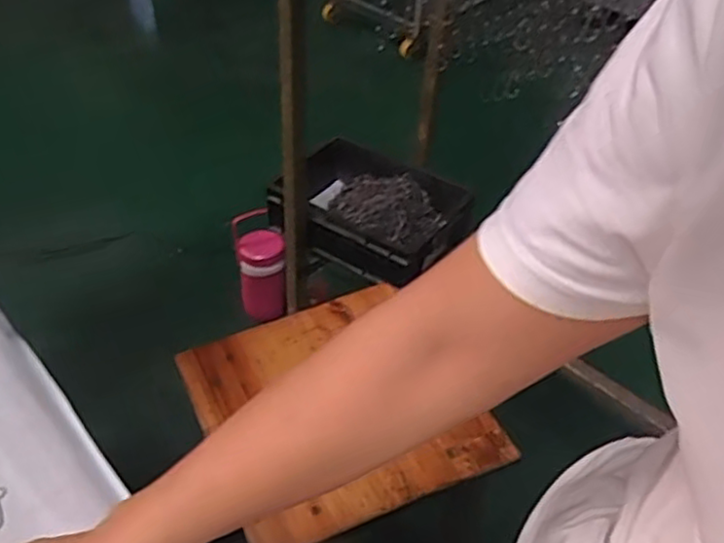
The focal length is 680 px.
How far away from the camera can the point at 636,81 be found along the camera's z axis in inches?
9.97

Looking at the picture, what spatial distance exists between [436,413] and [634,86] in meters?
0.18

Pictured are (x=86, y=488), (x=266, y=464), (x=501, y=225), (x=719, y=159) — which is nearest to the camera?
(x=719, y=159)

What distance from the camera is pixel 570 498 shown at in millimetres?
431

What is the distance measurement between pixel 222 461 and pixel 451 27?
790 mm

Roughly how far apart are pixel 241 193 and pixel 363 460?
5.118 feet

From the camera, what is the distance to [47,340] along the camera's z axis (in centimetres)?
176.5

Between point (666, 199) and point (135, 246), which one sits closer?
point (666, 199)

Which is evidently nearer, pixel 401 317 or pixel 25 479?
pixel 401 317

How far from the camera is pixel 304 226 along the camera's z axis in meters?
1.28

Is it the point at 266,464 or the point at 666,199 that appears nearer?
the point at 666,199

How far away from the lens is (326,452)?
352 mm

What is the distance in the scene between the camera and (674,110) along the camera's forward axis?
0.24 metres

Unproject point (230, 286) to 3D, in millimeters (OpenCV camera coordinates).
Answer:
(-378, 44, 1900)

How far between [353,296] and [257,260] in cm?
69.5

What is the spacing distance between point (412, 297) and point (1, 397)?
1.324 ft

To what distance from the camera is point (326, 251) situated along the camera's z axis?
1319mm

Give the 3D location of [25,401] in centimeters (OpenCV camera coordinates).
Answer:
(-29.1, 11.2, 55.4)

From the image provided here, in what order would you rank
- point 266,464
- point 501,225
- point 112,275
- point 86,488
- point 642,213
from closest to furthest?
point 642,213 < point 501,225 < point 266,464 < point 86,488 < point 112,275

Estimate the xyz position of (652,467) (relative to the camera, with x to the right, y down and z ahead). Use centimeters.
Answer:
(15.7, 10.8, 38.6)

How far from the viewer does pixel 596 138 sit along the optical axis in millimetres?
268

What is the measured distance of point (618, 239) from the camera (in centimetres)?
26.1

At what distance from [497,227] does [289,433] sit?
147 mm
